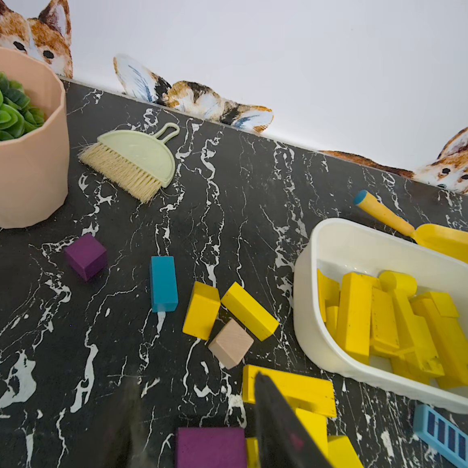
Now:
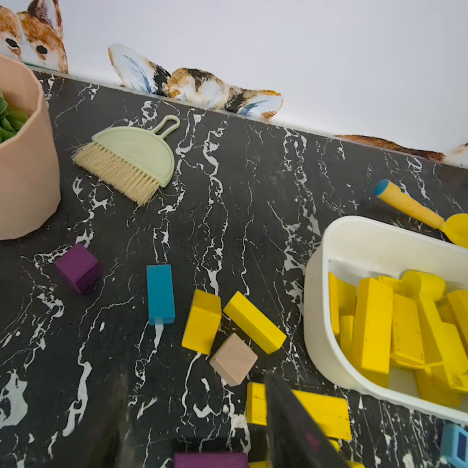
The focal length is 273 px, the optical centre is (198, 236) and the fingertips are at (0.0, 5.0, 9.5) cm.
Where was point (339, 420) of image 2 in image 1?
[326, 399]
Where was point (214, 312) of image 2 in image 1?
[214, 300]
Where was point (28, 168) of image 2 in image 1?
[47, 159]
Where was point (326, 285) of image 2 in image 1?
[315, 279]
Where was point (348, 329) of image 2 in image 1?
[333, 318]
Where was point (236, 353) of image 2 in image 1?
[235, 336]
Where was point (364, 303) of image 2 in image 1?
[347, 294]
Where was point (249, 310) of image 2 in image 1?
[246, 299]
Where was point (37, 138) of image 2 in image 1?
[58, 132]
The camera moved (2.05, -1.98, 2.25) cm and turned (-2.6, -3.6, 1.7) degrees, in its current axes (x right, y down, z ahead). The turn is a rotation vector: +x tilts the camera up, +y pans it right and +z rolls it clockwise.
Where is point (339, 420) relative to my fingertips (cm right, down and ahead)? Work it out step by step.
Same point in image 1: (326, 399)
Lens distortion: small
Corrected for the turn = (326, 399) rotated by (2.6, 3.6, -1.7) degrees = (349, 383)
Shift in y = 383 − 420 = -37 px
Pixels from centre = 383 − 236 = 147 px
Depth = (focal length × move down − pixels from centre × move ahead) ÷ shift = (273 × (-1.98) − 147 × 2.25) ÷ (-37) = (-540.54 − 330.75) ÷ (-37) = -871.29 ÷ (-37) = 23.5 cm
Right of the camera ≈ 12.2 cm
Down from the camera ≈ 14.9 cm
Offset = (right, down, depth) − fingertips = (12.2, 14.9, 23.5) − (0.0, 5.0, 9.5) = (12.2, 9.9, 14.0) cm
Would closing now pinch that exact spot? no
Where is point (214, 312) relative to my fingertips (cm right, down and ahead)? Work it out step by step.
Same point in image 1: (214, 300)
Lens distortion: small
Corrected for the turn = (214, 300) rotated by (2.6, 3.6, -1.7) degrees = (233, 287)
Shift in y = 287 − 312 = -25 px
Pixels from centre = 287 − 236 = 51 px
Depth = (focal length × move down − pixels from centre × move ahead) ÷ shift = (273 × (-1.98) − 51 × 2.25) ÷ (-25) = (-540.54 − 114.75) ÷ (-25) = -655.29 ÷ (-25) = 26.2 cm
Right of the camera ≈ 1.5 cm
Down from the camera ≈ 6.9 cm
Offset = (right, down, depth) − fingertips = (1.5, 6.9, 26.2) − (0.0, 5.0, 9.5) = (1.5, 1.9, 16.7) cm
Would closing now pinch that exact spot? no
